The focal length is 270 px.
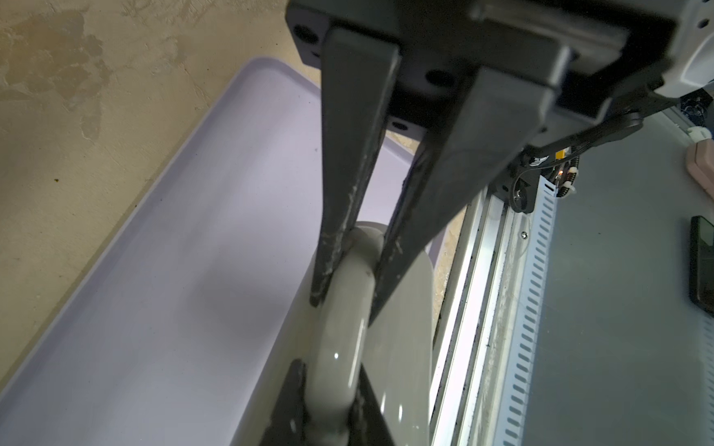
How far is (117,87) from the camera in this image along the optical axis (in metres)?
0.221

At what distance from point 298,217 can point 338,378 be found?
201mm

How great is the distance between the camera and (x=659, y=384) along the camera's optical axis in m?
0.422

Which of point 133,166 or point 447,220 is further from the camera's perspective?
point 133,166

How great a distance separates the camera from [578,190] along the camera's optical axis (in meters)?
0.440

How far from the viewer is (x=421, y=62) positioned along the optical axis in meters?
0.071

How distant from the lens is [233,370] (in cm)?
21.5

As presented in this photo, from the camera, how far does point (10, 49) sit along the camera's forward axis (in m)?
0.195

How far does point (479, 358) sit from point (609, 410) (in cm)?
20.7

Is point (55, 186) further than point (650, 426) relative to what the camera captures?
No

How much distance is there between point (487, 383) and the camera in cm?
31.3

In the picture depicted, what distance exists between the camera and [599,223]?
0.443 m

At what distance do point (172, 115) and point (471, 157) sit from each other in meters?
0.265

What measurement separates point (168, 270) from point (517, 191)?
40.2cm

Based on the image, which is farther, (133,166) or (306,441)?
(133,166)

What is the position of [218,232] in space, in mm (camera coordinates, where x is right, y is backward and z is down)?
(-121, -230, 7)

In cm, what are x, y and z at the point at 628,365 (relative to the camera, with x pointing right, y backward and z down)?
(36.4, -40.5, 18.0)

